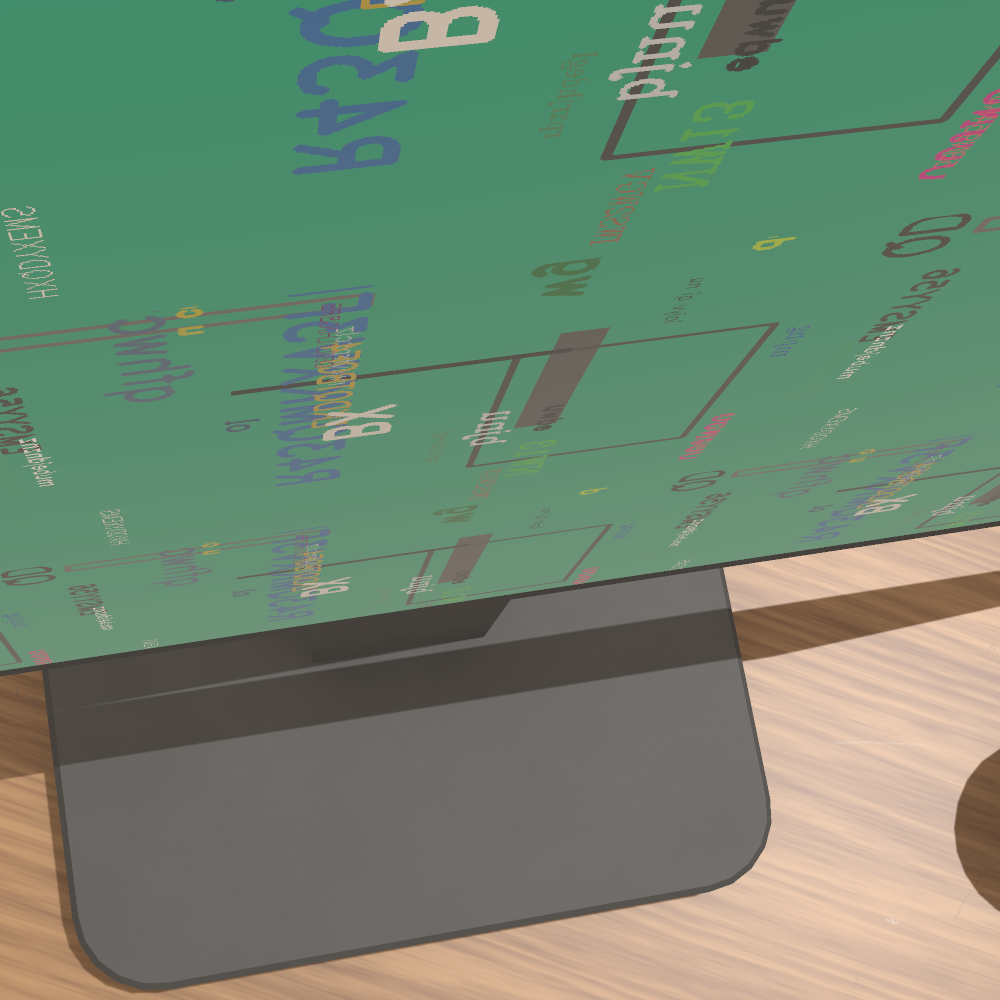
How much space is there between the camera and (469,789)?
0.587 meters

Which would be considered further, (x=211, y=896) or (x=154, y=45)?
(x=211, y=896)

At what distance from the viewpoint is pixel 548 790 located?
1.937ft

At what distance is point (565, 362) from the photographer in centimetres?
27.7

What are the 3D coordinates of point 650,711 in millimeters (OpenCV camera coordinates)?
(48, 68, 601)

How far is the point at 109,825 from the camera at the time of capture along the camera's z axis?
1.872 ft

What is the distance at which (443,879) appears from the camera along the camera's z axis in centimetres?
58.0

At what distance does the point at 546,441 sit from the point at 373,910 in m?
0.291

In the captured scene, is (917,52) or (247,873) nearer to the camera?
(917,52)

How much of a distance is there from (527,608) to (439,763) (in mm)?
57

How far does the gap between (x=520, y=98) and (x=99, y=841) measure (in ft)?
1.405

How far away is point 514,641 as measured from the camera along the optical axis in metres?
0.600

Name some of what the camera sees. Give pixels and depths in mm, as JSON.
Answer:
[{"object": "monitor", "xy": [456, 418], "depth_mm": 297}]

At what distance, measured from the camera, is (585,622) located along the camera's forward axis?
1.985 ft

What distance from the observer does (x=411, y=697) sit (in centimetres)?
59.2

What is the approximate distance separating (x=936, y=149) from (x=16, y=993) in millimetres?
441

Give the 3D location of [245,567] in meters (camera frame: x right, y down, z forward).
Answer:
(-0.052, 0.014, 0.381)
